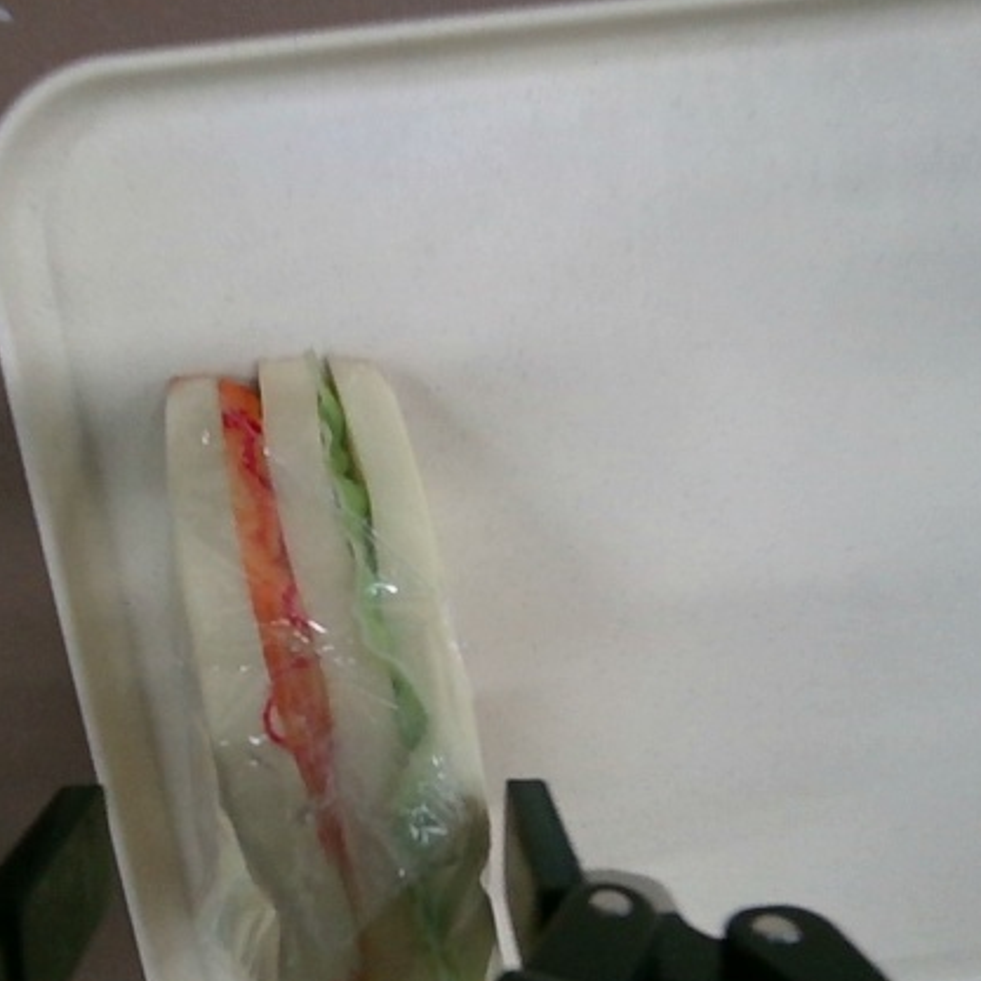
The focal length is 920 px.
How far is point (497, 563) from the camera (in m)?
0.223
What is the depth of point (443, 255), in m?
0.206
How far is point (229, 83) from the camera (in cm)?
19.5
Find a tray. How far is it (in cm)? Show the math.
Pixel: (805, 396)
Opposite edges: (567, 7), (667, 884)
Size in the image = √((667 − 567)² + (884 − 7)²) = 883 px
Real size ≈ 22.0 cm
Distance from the camera = focal length × real size ÷ size in the image = 920 × 22.0 ÷ 883 = 22.9 cm
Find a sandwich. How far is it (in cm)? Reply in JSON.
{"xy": [323, 678], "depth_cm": 16.6}
